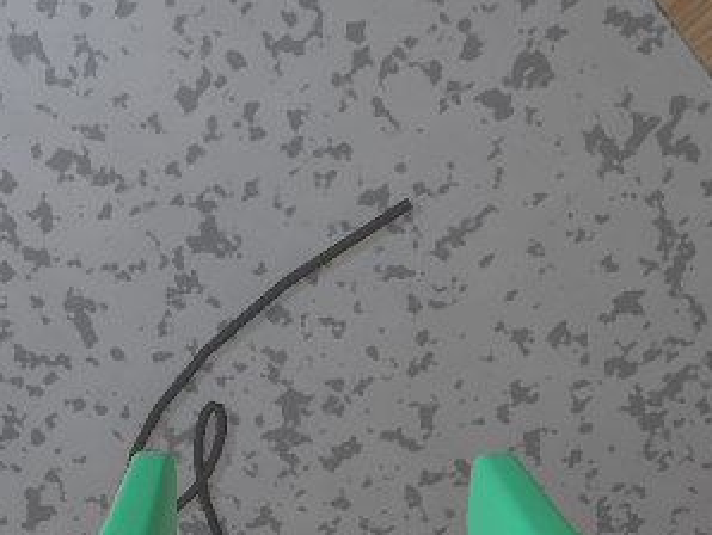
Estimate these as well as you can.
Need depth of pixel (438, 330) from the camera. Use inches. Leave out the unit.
17.0
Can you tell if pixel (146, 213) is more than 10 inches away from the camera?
Yes
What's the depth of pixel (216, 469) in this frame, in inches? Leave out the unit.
17.3
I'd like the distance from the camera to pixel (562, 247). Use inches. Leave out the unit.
16.8
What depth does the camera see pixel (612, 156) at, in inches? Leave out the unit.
16.5
